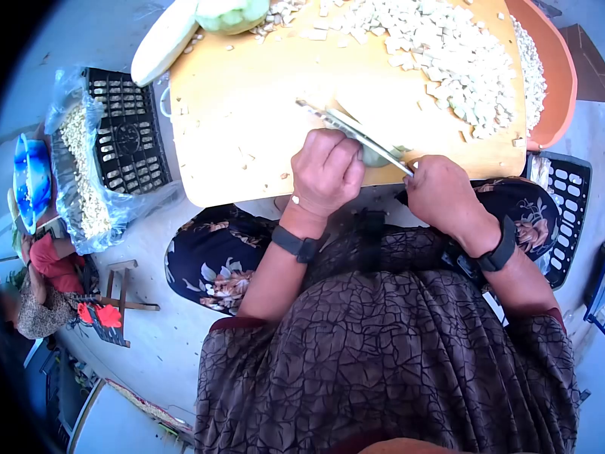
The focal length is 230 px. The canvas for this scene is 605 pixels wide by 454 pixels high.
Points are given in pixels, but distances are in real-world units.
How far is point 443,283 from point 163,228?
878mm

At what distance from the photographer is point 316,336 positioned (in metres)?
0.206

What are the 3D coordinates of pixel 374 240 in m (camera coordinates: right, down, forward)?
(0.108, 0.020, 0.338)

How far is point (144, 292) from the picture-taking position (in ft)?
3.055

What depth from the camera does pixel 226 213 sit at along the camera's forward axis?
439mm

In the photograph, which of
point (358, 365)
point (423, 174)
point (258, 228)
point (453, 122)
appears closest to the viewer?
point (358, 365)

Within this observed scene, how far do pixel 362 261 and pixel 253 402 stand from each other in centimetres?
23.2

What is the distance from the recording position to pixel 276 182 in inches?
13.19

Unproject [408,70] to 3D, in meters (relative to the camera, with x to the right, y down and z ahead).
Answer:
(0.136, -0.221, 0.244)

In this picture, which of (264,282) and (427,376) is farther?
(264,282)

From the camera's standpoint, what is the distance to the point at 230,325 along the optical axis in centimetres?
25.9

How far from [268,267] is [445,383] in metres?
0.247

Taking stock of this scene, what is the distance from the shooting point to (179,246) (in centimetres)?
29.3

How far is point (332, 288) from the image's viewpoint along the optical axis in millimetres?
253

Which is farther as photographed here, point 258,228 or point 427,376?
point 258,228

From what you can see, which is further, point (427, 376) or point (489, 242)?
point (489, 242)

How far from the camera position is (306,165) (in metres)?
0.249

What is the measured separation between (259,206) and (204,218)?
29.7 cm

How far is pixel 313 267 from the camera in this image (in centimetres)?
35.2

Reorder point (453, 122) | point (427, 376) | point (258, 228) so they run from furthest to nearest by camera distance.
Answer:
point (258, 228) → point (453, 122) → point (427, 376)

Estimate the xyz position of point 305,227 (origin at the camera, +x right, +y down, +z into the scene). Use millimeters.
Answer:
(4, 1, 295)

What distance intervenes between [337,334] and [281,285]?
11.4 centimetres

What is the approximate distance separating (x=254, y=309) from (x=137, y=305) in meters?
1.035
